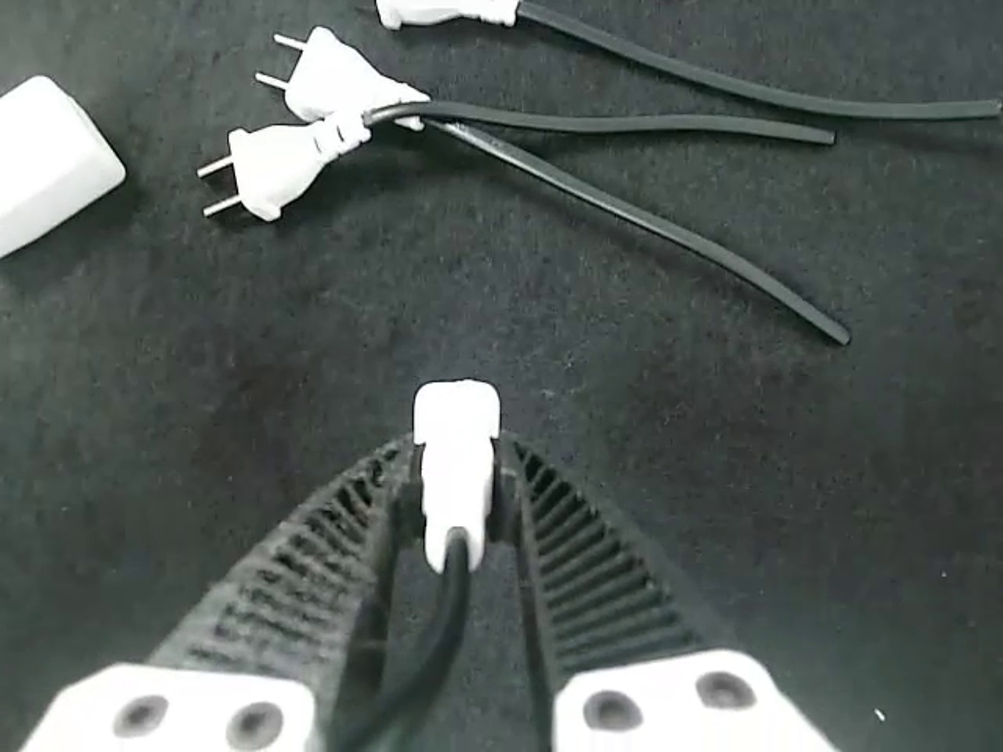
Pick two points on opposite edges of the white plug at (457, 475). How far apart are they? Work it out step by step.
Actual size ≈ 1.3 cm
Endpoints: (421, 477), (494, 474)
Apparent size = √((494 − 421)² + (477 − 474)²) = 73 px
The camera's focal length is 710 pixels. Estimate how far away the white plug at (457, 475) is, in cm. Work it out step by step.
Depth = focal length × actual size ÷ apparent size = 710 × 1.3 ÷ 73 = 12.6 cm
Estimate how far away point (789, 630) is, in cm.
17.8
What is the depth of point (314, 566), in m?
0.095
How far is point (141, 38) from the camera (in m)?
0.218
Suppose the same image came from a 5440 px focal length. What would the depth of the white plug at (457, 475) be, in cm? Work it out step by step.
Depth = focal length × actual size ÷ apparent size = 5440 × 1.3 ÷ 73 = 96.9 cm
